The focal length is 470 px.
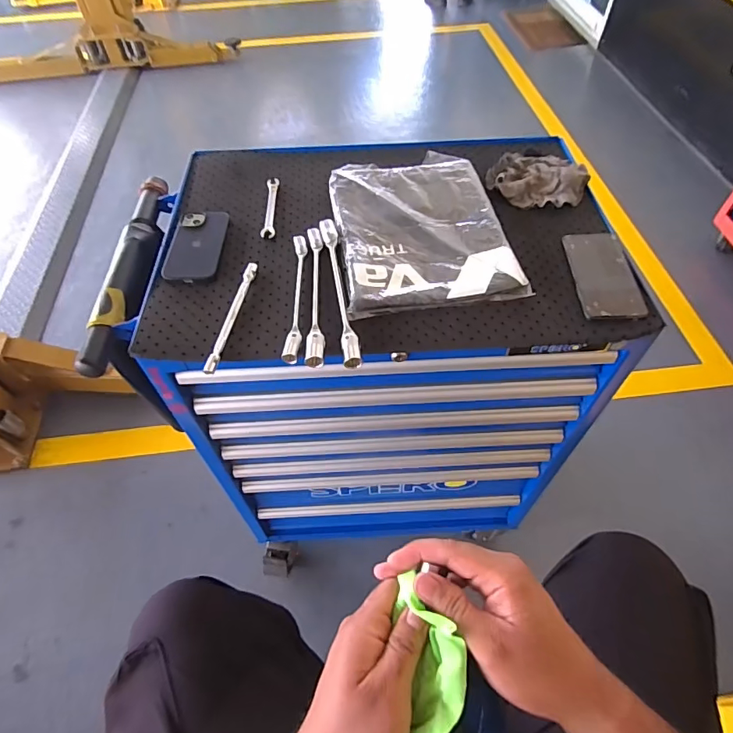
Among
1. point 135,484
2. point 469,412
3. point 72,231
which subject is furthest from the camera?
point 72,231

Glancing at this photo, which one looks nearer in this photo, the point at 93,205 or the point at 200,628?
the point at 200,628

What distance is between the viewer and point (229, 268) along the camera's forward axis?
0.68 m

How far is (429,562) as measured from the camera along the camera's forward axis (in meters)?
0.33

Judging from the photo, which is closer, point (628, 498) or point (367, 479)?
point (367, 479)

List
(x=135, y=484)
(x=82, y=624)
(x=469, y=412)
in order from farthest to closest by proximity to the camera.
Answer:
(x=135, y=484), (x=82, y=624), (x=469, y=412)

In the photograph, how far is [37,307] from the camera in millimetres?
1985

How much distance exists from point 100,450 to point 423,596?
155.4 cm

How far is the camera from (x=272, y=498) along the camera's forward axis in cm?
107.0

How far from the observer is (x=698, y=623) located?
0.49m

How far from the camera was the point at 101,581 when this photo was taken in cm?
135.7

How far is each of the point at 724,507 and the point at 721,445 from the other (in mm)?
199

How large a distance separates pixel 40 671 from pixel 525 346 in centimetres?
146.8

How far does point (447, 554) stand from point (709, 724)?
0.37m

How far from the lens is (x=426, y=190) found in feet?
2.46

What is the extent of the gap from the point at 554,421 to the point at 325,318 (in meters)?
0.47

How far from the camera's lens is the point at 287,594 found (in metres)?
1.38

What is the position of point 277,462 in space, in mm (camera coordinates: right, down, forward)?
(-175, 187, 928)

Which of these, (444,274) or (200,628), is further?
(444,274)

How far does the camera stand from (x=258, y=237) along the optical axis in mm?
726

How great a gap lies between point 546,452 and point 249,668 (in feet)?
2.10

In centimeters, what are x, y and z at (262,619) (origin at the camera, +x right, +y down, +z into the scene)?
(-11.8, 28.6, 53.6)

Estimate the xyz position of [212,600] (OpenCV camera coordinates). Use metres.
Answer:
(-0.171, 0.259, 0.526)
